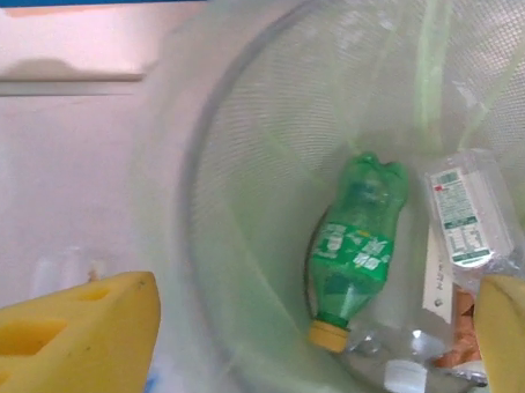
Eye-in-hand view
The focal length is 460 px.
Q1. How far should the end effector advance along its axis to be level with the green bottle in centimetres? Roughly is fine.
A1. 21 cm

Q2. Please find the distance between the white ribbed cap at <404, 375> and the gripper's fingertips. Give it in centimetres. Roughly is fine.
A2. 30 cm

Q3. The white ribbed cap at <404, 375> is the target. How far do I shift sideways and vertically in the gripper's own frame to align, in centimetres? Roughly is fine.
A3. right by 7 cm, down by 25 cm

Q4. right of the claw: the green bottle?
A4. yes

